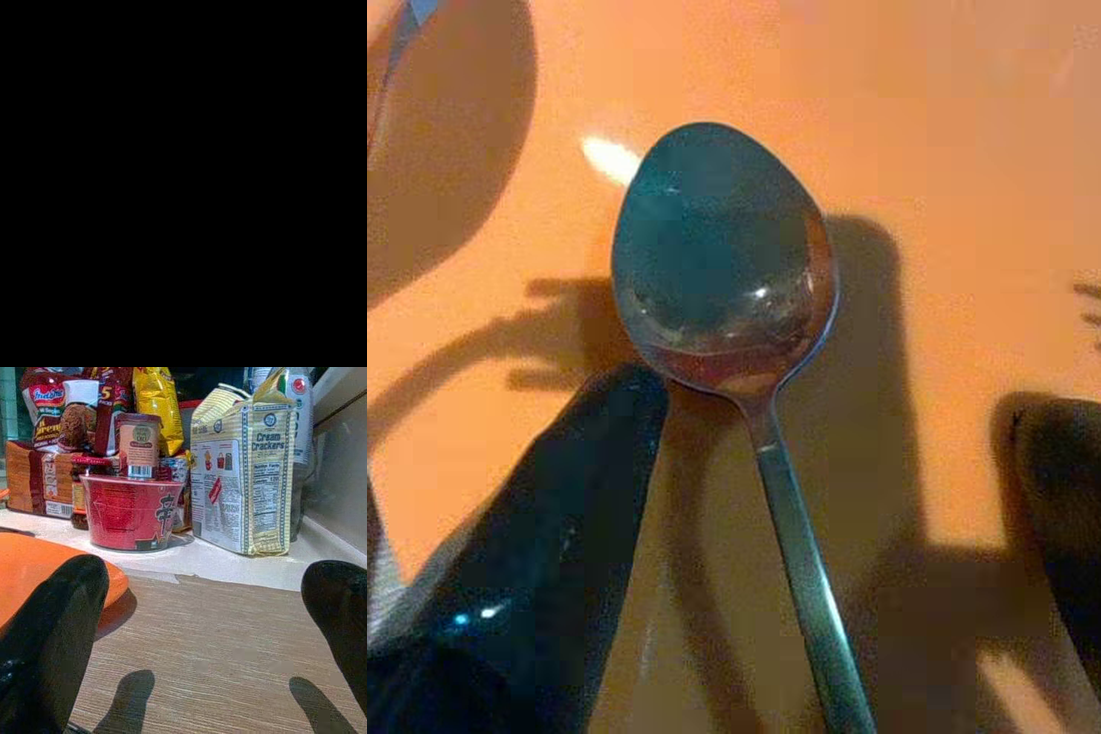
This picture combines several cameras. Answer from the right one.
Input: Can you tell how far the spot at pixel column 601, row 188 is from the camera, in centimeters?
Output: 12.5 centimeters.
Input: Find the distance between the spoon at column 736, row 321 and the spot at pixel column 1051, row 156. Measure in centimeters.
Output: 7.3 centimeters.
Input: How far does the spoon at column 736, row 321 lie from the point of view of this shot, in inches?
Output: 4.2 inches.
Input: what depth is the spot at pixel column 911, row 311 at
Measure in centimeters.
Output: 11.2 centimeters.
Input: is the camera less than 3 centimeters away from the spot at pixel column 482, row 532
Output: No.
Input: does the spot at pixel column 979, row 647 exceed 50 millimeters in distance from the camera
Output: Yes.
